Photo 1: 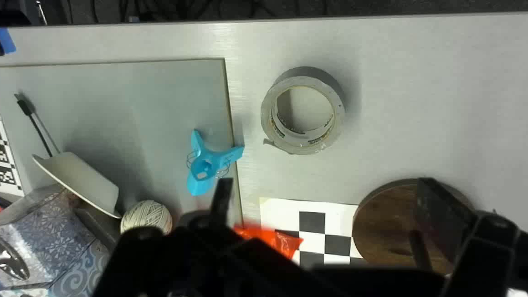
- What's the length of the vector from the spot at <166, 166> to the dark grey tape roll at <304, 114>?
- Roughly 9.5 inches.
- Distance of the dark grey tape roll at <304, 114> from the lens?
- It's about 18.0 inches away.
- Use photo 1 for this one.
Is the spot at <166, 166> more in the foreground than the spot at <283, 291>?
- no
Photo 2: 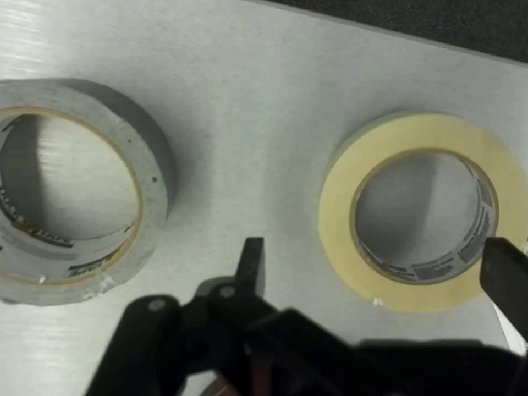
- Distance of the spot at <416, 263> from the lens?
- Depth: 10.6 inches.
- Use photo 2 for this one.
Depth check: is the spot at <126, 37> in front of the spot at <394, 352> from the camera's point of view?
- no
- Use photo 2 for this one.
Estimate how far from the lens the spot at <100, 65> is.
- It's about 8.4 inches away.
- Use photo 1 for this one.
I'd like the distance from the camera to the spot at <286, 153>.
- The depth is 19.2 inches.
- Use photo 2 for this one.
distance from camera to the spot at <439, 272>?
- Looks like 9.6 inches.
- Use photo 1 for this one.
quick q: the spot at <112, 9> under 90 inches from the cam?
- yes
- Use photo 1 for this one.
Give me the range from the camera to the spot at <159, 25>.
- That's 17.5 inches.
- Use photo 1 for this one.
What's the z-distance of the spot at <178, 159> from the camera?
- 20.9 inches.
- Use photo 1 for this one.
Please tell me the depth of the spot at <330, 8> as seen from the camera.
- Roughly 47.4 inches from the viewpoint.
